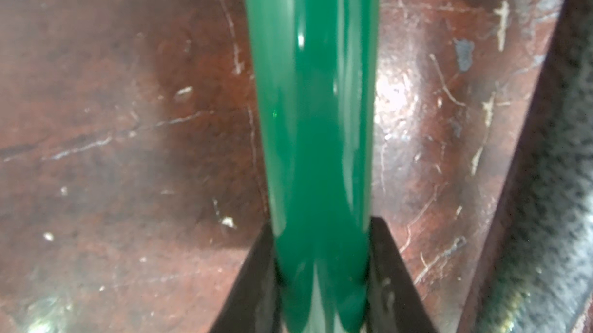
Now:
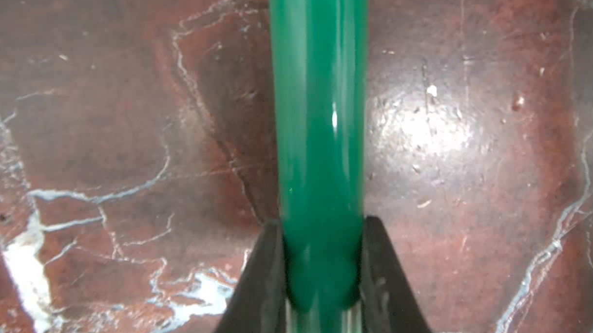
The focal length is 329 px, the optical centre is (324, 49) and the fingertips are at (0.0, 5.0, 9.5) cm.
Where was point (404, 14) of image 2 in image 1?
[181, 155]
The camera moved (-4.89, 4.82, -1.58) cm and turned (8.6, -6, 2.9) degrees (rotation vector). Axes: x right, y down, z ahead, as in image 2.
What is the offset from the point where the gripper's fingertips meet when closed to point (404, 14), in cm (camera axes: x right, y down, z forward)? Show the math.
Same point in image 1: (181, 155)
Lens distortion: small
With the camera's turn undone = (181, 155) rotated by (-8.6, 6, -2.9) degrees = (220, 214)
Shift in y = 214 - 14 = 200 px
Pixels from centre = 214 - 49 = 165 px
Depth = (focal length × move down - pixels from centre × move ahead) / shift = (329 × 4.82 - 165 × (-1.58)) / 200 = (1585.78 - (-260.7)) / 200 = 1846.48 / 200 = 9.2 cm
Right of the camera = (x - centre x) × depth / focal length = (404 - 324) × 9.2 / 329 = 2.2 cm
Down from the camera = (y - centre y) × depth / focal length = (14 - 49) × 9.2 / 329 = -1.0 cm
Offset = (right, down, depth) - fingertips = (2.2, -1.0, 9.2) - (0.0, 5.0, 9.5) = (2.2, -6.0, -0.3) cm
Is that point where the fingertips would close? no
